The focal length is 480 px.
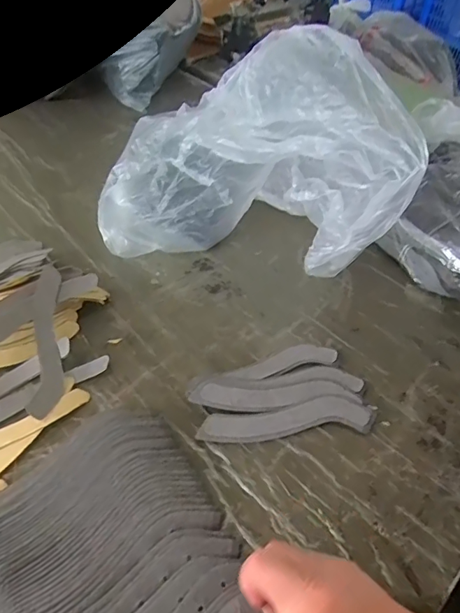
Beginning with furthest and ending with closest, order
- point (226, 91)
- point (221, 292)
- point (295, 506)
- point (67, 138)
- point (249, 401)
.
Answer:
point (67, 138)
point (226, 91)
point (221, 292)
point (249, 401)
point (295, 506)

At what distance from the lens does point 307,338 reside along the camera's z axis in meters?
0.51

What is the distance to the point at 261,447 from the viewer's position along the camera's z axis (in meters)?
0.42

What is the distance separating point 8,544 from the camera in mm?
341

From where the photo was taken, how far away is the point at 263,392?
0.46 meters

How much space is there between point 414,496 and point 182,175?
16.13 inches

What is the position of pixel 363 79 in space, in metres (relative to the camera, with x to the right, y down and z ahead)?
(0.127, -0.217, 0.456)

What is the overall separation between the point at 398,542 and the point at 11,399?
0.35m

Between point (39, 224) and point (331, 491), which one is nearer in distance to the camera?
point (331, 491)

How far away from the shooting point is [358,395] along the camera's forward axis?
45.7 centimetres

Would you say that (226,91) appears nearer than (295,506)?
No

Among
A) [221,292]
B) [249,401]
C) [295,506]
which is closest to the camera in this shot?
[295,506]

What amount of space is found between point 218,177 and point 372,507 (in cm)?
37.8

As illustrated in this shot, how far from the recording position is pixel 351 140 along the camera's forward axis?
46.6 centimetres

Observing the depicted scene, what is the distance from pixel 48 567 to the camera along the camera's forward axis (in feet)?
1.08

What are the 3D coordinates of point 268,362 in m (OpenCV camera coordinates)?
(0.040, 0.057, 0.486)

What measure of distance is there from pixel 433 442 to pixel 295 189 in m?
0.32

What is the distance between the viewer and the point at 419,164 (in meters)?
0.44

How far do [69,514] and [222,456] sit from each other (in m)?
0.13

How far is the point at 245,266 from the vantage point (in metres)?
0.58

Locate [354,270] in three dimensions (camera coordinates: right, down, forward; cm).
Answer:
(15.5, -4.5, 59.5)

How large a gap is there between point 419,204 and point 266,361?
27.5 cm

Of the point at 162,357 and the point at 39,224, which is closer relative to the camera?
the point at 162,357
